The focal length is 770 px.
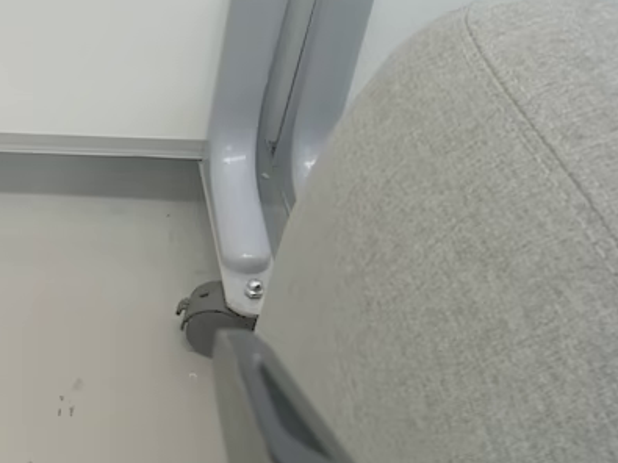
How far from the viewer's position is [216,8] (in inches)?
24.28

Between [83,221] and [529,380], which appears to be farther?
[83,221]

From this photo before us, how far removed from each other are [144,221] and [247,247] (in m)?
0.148

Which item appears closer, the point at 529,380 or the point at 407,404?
the point at 529,380

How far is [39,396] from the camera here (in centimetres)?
52.3

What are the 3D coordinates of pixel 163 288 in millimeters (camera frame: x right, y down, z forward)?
(-115, 47, 638)

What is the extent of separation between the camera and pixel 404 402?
0.868 ft

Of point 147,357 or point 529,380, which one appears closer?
point 529,380

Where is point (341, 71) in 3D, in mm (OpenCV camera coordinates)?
(22, -125, 657)

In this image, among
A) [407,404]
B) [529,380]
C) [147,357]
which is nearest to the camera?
[529,380]

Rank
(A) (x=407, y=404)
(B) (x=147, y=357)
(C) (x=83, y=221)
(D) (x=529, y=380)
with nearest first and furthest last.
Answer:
(D) (x=529, y=380), (A) (x=407, y=404), (B) (x=147, y=357), (C) (x=83, y=221)

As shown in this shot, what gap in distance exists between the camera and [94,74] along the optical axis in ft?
2.050

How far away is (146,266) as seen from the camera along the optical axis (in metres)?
0.655

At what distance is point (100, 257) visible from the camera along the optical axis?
651 mm

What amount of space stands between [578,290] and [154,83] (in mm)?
471

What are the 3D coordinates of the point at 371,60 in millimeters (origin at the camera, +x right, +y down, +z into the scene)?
(44, -134, 672)

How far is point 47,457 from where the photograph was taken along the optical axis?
48.8cm

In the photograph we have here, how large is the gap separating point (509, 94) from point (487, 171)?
0.035m

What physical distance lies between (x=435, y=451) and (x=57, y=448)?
33.1 cm

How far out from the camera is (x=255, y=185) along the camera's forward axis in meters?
0.648

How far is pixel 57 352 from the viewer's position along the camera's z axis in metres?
0.559

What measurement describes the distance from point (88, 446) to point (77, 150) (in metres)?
0.278

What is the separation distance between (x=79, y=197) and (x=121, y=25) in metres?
0.178
